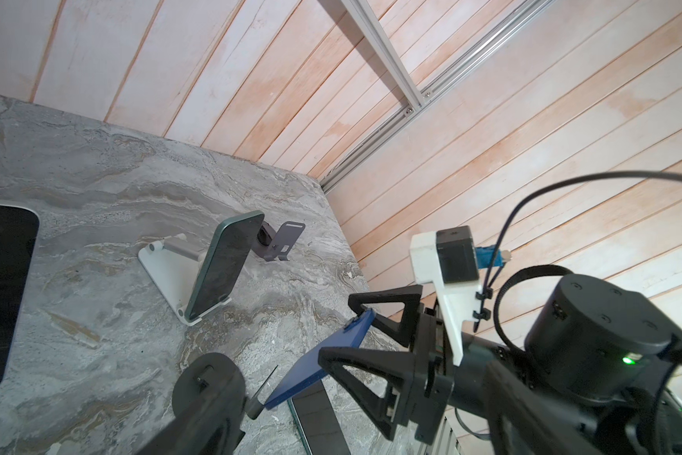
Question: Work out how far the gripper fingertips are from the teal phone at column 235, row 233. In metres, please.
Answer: Roughly 0.258m.

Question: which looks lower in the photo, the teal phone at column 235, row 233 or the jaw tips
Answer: The jaw tips.

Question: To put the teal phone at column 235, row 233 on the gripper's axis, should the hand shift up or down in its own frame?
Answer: Down.

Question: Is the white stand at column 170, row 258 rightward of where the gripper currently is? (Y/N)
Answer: N

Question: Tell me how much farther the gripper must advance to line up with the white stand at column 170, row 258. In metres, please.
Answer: Roughly 0.246m.

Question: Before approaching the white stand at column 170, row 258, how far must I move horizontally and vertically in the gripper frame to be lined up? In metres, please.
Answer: Left 0.258m, down 0.108m.

